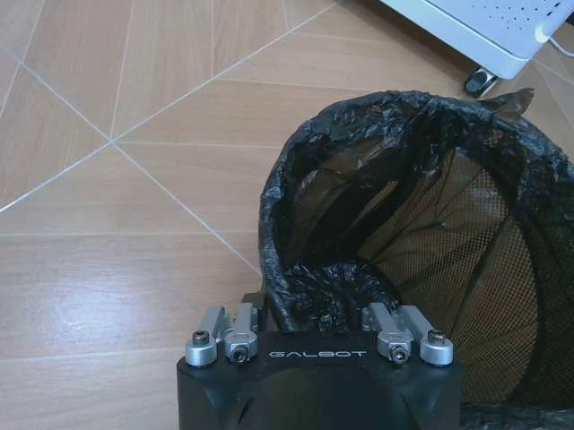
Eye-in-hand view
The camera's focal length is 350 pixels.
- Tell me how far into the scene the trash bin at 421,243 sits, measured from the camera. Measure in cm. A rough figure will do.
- 36 cm
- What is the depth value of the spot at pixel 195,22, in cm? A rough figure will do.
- 64 cm
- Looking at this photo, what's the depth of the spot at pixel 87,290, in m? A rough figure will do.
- 0.40 m
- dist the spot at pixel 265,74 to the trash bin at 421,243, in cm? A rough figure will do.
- 41 cm
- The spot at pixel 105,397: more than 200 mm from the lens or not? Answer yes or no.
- yes
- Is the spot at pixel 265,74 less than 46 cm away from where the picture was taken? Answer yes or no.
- no
